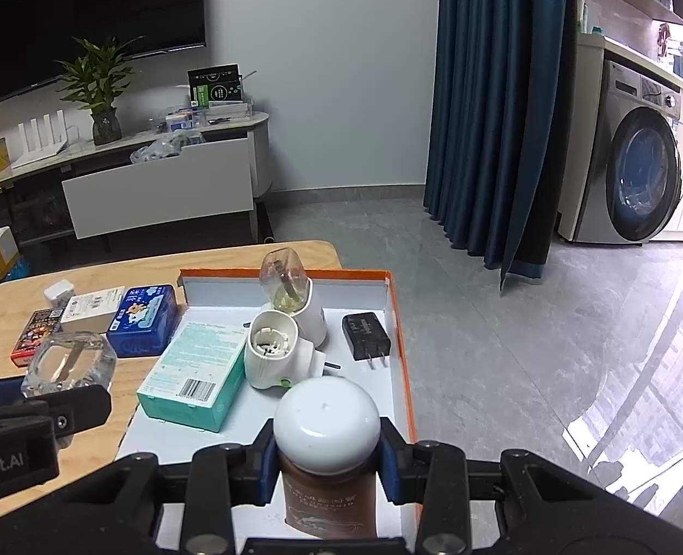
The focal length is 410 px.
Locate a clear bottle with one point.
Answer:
(283,276)

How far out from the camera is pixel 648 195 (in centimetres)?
126.5

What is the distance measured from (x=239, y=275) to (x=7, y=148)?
1.62m

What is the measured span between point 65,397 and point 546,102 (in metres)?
1.14

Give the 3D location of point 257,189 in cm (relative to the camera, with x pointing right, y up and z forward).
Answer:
(-26.9, 29.0, 128.5)

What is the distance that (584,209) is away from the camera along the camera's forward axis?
1.46m

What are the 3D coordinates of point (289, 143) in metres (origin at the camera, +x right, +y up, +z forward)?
(-0.210, 0.567, 1.632)

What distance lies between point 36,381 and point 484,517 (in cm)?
72.0

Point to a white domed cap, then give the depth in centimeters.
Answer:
[327, 423], 10.0 centimeters

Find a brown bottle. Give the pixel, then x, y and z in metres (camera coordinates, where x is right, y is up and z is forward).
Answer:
[328, 504], at (-0.003, -0.068, 0.109)

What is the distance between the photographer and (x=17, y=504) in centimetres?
20.9

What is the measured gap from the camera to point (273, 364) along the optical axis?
30.0 cm

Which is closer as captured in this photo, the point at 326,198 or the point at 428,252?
the point at 428,252

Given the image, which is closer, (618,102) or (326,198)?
(618,102)

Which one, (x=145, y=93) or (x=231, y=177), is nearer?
(x=231, y=177)

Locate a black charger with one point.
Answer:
(367, 338)

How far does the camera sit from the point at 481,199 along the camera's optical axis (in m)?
1.29

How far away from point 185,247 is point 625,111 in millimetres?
1827

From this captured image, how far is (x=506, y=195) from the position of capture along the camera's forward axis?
1186mm

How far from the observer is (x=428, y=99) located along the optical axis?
161.6 cm

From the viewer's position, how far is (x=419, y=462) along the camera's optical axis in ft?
0.31

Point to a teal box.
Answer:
(192,374)
